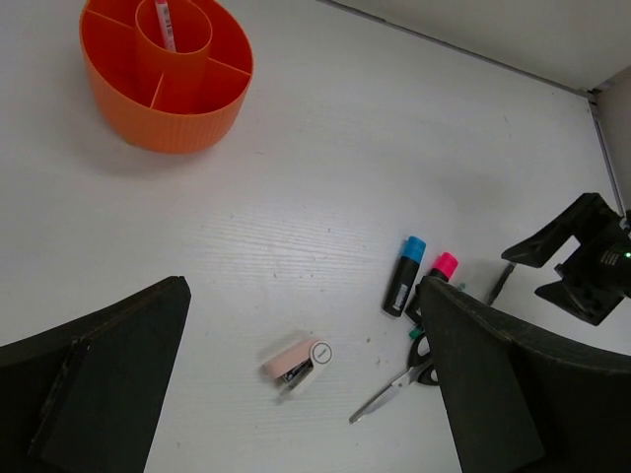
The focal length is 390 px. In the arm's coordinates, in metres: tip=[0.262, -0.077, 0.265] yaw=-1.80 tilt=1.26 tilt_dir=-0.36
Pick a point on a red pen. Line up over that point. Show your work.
Red pen: pixel (165, 22)
Going straight down, the gripper lands at: (211, 343)
Offset right in the image: about -0.079 m
Offset up in the image: about 0.260 m
Image right, in the arm's axes = (cos(yaw), sin(yaw)) = (cos(-1.80), sin(-1.80)) = (-0.227, -0.974)
Image up, in the arm's axes = (-sin(yaw), cos(yaw)) = (0.974, -0.227)
Move = offset right * image right + offset up * image up = -0.079 * (-0.227, -0.974) + 0.260 * (0.974, -0.227) = (0.271, 0.018) m
Goal = tip + move = (0.262, -0.077) + (0.271, 0.018) = (0.533, -0.059) m
Distance to move = sqrt(0.271^2 + 0.018^2) = 0.272 m
Lined up already (within 0.02 m)? 0.272 >= 0.02, so no
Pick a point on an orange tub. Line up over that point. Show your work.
Orange tub: pixel (163, 138)
Going straight down, the gripper lands at: (211, 343)
Offset right in the image: about -0.068 m
Offset up in the image: about 0.179 m
Image right, in the arm's axes = (cos(yaw), sin(yaw)) = (cos(-1.80), sin(-1.80)) = (-0.227, -0.974)
Image up, in the arm's axes = (-sin(yaw), cos(yaw)) = (0.974, -0.227)
Move = offset right * image right + offset up * image up = -0.068 * (-0.227, -0.974) + 0.179 * (0.974, -0.227) = (0.190, 0.026) m
Goal = tip + move = (0.262, -0.077) + (0.190, 0.026) = (0.452, -0.051) m
Distance to move = sqrt(0.190^2 + 0.026^2) = 0.192 m
Lined up already (within 0.02 m)? 0.192 >= 0.02, so no
